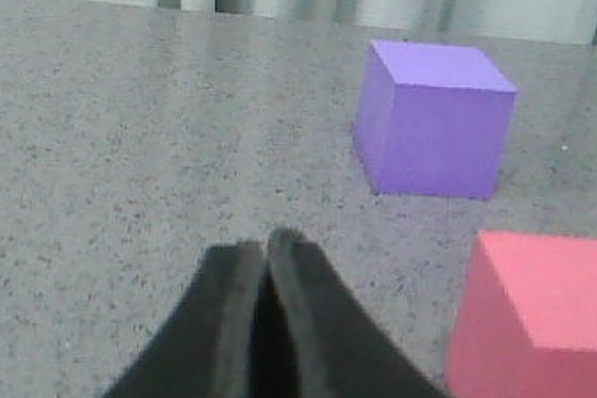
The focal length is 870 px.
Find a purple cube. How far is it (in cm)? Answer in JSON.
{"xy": [434, 107], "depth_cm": 41.8}
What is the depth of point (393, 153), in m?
0.427
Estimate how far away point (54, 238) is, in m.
0.367
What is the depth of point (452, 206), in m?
0.431
